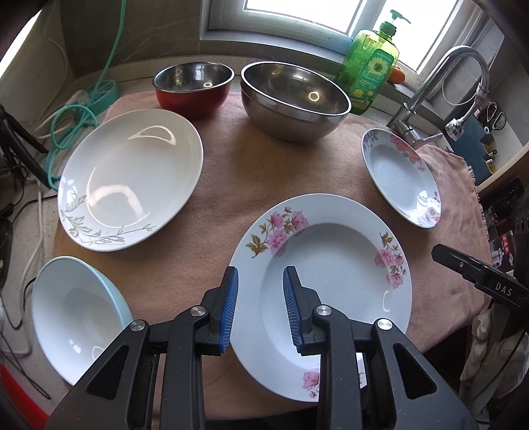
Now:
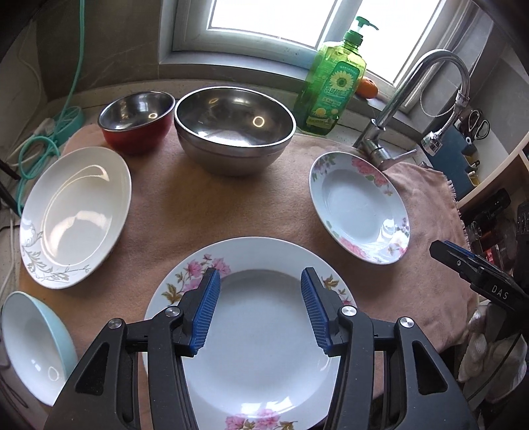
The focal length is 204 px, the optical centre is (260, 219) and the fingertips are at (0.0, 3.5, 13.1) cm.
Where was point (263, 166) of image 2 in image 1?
[321, 135]
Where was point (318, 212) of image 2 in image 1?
[372, 177]
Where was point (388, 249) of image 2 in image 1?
[425, 216]
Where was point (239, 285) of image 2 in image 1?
[313, 238]
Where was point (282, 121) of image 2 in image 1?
[338, 98]
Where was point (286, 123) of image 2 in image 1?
[341, 100]
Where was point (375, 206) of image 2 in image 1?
[411, 180]
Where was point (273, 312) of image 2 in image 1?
[343, 265]
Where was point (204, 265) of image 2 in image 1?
[285, 217]
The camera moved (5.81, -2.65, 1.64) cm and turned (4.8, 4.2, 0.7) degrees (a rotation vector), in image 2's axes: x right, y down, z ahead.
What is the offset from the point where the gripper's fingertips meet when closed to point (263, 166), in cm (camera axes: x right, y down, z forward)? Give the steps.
In image 1: (321, 135)
Lens distortion: too large to triangulate
Depth ≈ 22.3 cm
Right of the camera ≈ 0.3 cm
Down from the camera ≈ -6.0 cm
Offset = (right, down, depth) - fingertips = (0.3, -6.0, 22.3) - (0.0, 3.5, 13.1) = (0.3, -9.5, 9.2) cm
Would closing now pinch that exact spot? no
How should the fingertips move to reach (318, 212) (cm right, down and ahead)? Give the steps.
In image 1: (372, 177)
Lens distortion: too large to triangulate
Depth ≈ 21.5 cm
Right of the camera = (x - centre x) · depth / focal length = (318 - 260) · 21.5 / 204 = 6.1 cm
Down from the camera = (y - centre y) · depth / focal length = (212 - 219) · 21.5 / 204 = -0.7 cm
Offset = (right, down, depth) - fingertips = (6.1, -0.7, 21.5) - (0.0, 3.5, 13.1) = (6.1, -4.2, 8.4) cm
Would closing now pinch that exact spot? no
